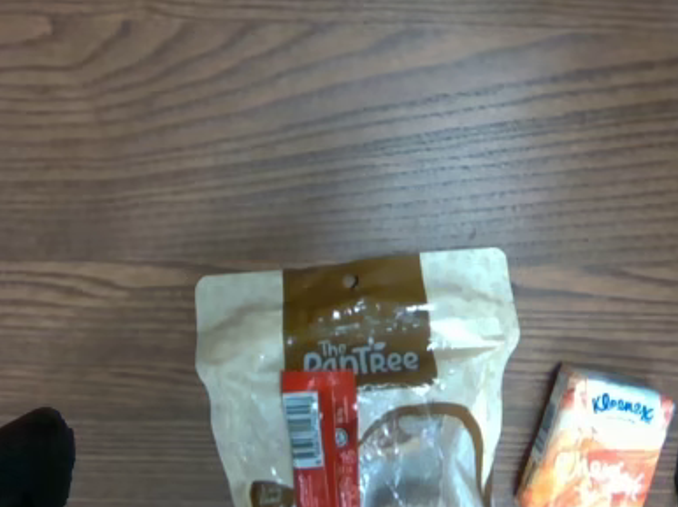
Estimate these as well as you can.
**what sideways move puts the gripper in line with the orange kleenex pack (inches)? A rough figure will do.**
4 in right

**In order to align with the red packet at 318,393, should the arm translate left or right?**
left

**Robot self-check: advance 3 in in gripper direction; still short of the orange kleenex pack?**
yes

**Find the depth of the red packet at 318,393. (in inches) A rough figure will do.**
10 in

